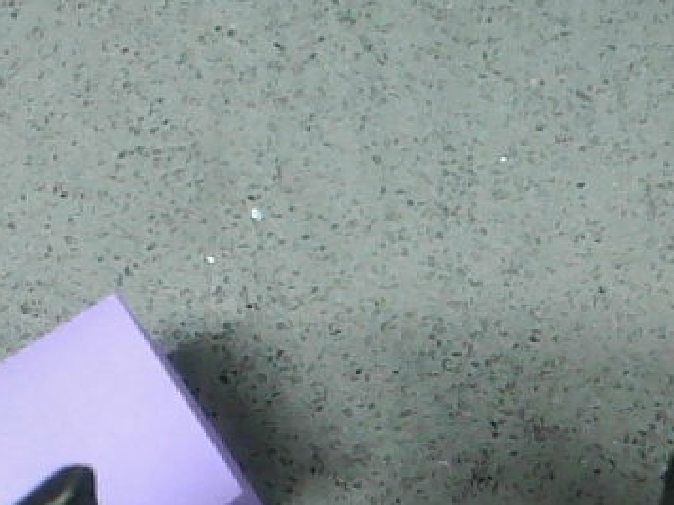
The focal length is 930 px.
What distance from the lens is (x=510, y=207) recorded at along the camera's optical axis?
0.303 m

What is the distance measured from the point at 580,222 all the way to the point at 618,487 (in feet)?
0.277

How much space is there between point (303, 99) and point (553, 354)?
0.119 metres

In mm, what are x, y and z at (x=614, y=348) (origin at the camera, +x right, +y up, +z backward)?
(86, -30, -285)

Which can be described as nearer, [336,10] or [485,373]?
[485,373]

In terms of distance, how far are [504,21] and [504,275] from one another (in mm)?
94

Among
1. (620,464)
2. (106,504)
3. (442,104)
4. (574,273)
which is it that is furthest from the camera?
(442,104)

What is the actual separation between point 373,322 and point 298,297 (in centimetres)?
2.5

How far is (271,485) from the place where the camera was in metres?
0.274

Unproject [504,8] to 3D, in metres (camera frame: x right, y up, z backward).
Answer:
(0.059, 0.086, -0.330)

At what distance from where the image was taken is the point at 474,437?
0.277 meters

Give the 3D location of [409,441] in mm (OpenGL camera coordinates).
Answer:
(22, -57, -277)

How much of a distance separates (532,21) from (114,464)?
208mm

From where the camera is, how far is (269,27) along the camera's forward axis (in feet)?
1.080

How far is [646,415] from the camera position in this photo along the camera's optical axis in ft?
0.911

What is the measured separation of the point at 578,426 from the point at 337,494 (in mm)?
75

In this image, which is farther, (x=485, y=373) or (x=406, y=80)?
(x=406, y=80)

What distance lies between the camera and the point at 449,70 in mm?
321

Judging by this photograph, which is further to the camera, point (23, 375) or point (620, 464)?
point (620, 464)

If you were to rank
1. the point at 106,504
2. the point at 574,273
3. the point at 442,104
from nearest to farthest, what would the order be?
the point at 106,504
the point at 574,273
the point at 442,104

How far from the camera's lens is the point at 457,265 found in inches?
11.66

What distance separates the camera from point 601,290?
0.292 metres

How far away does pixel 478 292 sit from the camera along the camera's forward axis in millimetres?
293
